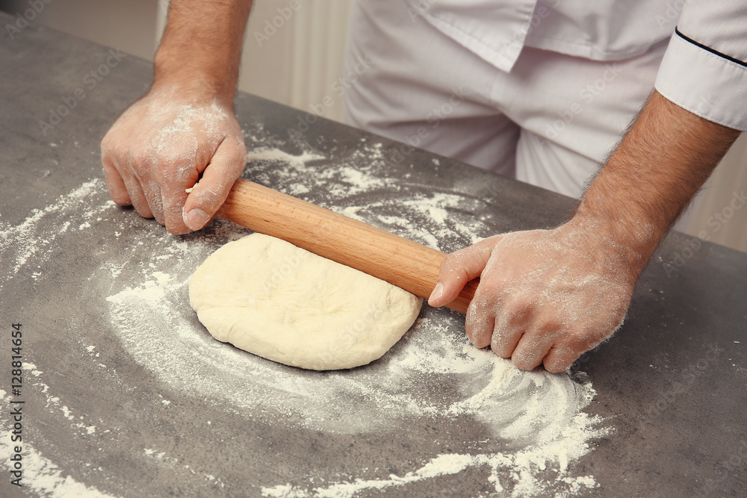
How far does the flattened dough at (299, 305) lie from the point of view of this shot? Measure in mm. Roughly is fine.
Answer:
roughly 633 mm
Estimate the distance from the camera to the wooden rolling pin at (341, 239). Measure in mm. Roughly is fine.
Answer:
roughly 648 mm
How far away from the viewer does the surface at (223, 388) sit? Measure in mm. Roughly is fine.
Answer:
roughly 577 mm
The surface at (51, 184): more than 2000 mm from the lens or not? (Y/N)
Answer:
N
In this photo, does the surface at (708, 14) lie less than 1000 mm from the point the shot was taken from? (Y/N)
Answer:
Y
